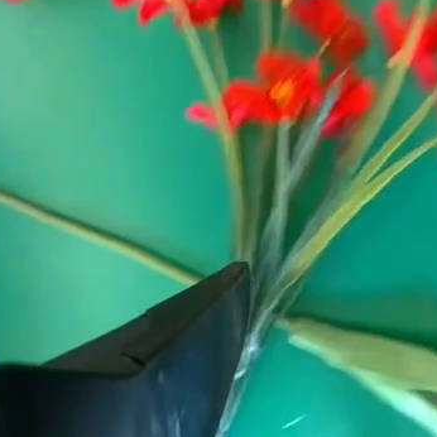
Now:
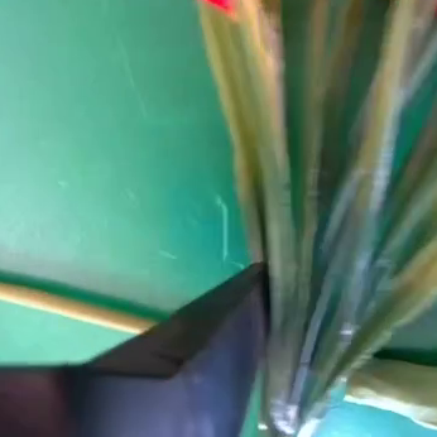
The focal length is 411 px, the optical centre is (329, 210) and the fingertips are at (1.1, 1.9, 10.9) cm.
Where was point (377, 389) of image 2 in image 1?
[305, 335]
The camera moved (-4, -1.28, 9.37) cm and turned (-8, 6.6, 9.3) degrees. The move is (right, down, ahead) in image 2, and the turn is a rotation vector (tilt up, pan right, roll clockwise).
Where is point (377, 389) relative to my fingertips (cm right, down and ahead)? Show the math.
In image 1: (305, 335)
Lens distortion: small
With the camera's turn undone = (305, 335) rotated by (8, -6.6, -9.3) degrees = (274, 282)
Parallax in y = 282 − 389 = -107 px
Pixels from centre = 282 − 210 = 72 px
Depth = (focal length × move down − pixels from centre × move ahead) ÷ parallax = (411 × (-1.28) − 72 × 9.37) ÷ (-107) = (-526.08 − 674.64) ÷ (-107) = -1200.72 ÷ (-107) = 11.2 cm
Right of the camera = (x − centre x) × depth ÷ focal length = (377 − 329) × 11.2 ÷ 411 = 1.3 cm
Down from the camera = (y − centre y) × depth ÷ focal length = (389 − 210) × 11.2 ÷ 411 = 4.9 cm
Offset = (right, down, depth) − fingertips = (1.3, 4.9, 11.2) − (1.1, 1.9, 10.9) = (0.2, 3.0, 0.3) cm
Would the fingertips close on that exact spot? no
